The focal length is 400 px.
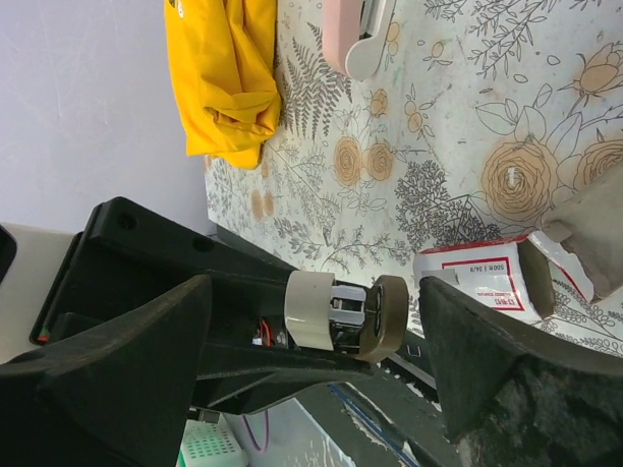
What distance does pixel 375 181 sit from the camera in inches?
11.33

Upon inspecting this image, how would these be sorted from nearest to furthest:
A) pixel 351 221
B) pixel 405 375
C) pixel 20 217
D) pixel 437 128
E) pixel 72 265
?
pixel 72 265
pixel 437 128
pixel 405 375
pixel 351 221
pixel 20 217

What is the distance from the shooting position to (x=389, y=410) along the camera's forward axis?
31.0 cm

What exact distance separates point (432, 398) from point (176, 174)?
63.1 cm

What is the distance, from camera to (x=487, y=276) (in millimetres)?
189

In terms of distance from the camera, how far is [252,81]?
0.382 metres

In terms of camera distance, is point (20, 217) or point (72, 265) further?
point (20, 217)

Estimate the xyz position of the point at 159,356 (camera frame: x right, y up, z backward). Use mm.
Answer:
(-39, -32, -103)

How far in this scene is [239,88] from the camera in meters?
0.382

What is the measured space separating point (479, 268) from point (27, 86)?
72.5cm

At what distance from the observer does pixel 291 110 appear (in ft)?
1.272

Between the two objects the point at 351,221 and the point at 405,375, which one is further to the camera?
the point at 351,221

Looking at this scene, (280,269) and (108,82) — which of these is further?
(108,82)

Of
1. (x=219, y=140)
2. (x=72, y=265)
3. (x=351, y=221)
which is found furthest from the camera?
(x=219, y=140)

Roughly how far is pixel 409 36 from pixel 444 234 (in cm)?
12.1

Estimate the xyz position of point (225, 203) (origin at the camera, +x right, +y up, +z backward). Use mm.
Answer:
(-136, 47, -632)

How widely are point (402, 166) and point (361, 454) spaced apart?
254 mm

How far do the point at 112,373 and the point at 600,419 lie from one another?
0.085 m

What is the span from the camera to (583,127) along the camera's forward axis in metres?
0.161

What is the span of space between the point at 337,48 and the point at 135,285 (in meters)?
0.183

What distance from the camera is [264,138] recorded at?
0.396 meters

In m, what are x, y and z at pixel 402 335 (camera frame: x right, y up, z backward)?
(0.032, -0.036, -0.138)

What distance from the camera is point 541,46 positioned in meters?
0.172
